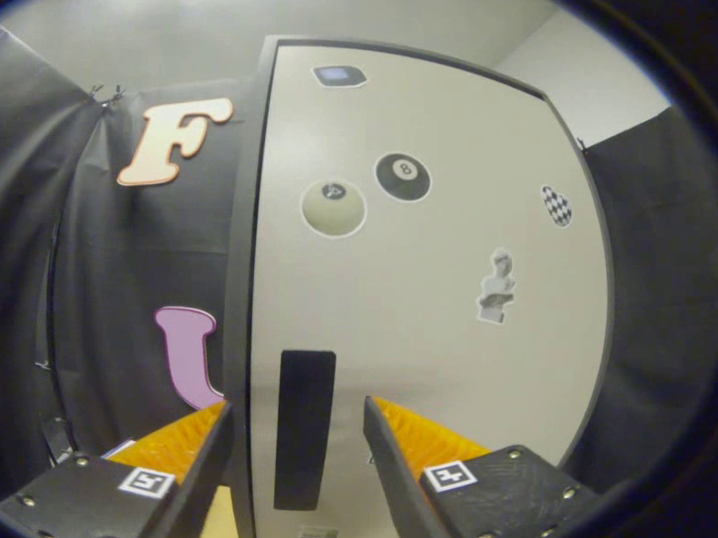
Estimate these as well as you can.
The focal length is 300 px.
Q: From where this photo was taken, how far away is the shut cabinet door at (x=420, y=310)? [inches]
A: From the look of it, the shut cabinet door at (x=420, y=310) is 6.9 in from the camera.
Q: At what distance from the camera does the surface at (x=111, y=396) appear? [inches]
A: The z-distance from the camera to the surface at (x=111, y=396) is 18.4 in.
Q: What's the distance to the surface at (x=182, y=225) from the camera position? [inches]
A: The distance from the camera to the surface at (x=182, y=225) comes out to 22.5 in.
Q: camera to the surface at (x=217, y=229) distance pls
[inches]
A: The surface at (x=217, y=229) has a depth from the camera of 23.1 in.
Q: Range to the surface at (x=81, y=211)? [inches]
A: In this image, the depth of the surface at (x=81, y=211) is roughly 20.3 in.
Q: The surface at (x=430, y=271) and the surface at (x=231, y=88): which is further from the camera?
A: Between the surface at (x=231, y=88) and the surface at (x=430, y=271), the one that lies farther from the camera is the surface at (x=231, y=88).
